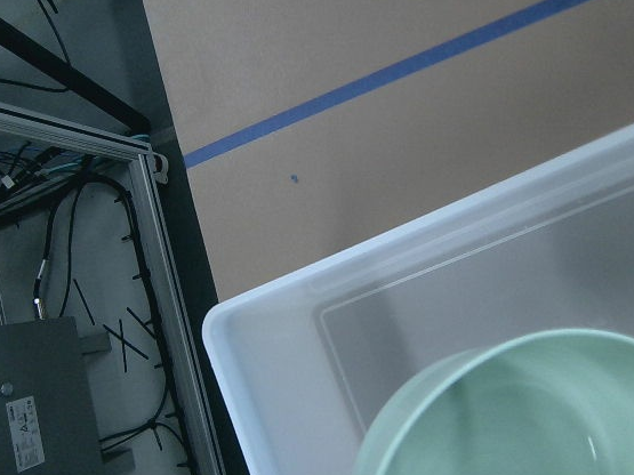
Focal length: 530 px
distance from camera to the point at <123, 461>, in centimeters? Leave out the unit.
129.7
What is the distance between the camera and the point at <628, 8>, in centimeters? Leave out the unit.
27.2
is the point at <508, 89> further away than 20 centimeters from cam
Yes
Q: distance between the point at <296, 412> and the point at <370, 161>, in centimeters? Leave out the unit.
16.4
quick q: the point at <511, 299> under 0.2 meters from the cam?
No
